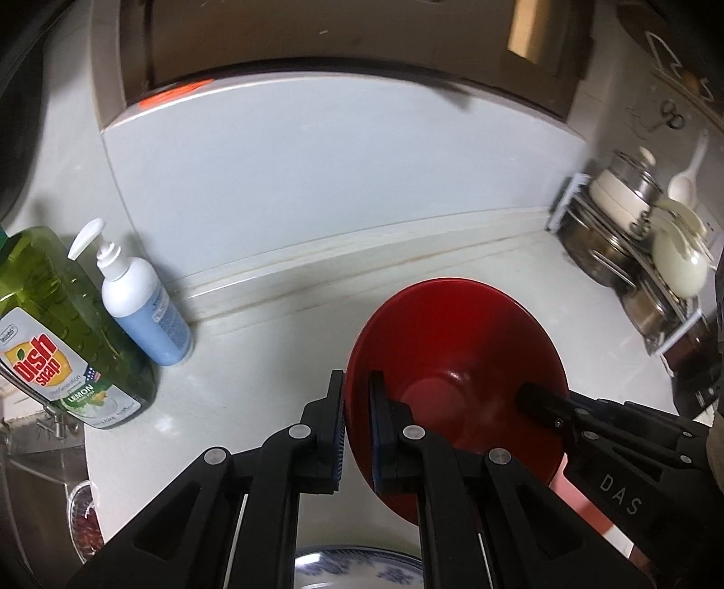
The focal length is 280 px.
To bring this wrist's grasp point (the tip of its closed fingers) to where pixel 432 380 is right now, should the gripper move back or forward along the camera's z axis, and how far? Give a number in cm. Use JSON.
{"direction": "forward", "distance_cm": 2.0}

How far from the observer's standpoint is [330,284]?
1.101 feet

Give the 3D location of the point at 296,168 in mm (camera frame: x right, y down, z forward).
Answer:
(-56, -125, 222)

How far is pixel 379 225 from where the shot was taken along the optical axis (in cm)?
32.3

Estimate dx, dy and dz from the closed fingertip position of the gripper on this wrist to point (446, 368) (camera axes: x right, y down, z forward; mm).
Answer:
(51, 0, 21)

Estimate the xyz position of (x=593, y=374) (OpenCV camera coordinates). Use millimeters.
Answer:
(335, 95, 284)

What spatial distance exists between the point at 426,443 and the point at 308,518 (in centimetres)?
18.9

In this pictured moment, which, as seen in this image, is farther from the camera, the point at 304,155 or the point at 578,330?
the point at 578,330

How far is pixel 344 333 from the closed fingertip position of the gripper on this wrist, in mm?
167

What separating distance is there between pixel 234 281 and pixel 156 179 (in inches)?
5.45

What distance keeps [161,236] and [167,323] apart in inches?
3.18

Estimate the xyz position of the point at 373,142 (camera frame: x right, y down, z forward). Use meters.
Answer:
(0.014, -0.157, 0.231)

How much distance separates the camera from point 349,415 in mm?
90

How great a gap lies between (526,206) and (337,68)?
0.421 metres

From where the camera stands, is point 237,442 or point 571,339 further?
point 571,339

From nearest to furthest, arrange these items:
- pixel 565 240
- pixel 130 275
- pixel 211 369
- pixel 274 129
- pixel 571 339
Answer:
pixel 130 275 → pixel 274 129 → pixel 211 369 → pixel 571 339 → pixel 565 240

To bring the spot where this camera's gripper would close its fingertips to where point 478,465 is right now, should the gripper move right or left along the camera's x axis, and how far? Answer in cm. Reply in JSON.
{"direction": "right", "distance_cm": 3.4}

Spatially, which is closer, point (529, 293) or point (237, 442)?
point (237, 442)

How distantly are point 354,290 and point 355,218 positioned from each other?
8.7cm

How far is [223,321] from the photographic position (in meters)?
0.289

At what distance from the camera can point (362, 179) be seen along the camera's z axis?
26.0cm

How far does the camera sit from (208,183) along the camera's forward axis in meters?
0.193

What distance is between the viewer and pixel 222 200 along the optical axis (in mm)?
212

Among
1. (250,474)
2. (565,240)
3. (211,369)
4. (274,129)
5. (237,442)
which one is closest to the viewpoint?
(250,474)

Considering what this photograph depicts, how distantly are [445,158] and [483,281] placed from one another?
18.1cm

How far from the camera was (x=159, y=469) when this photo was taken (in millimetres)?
179

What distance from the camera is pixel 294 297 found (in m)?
0.320
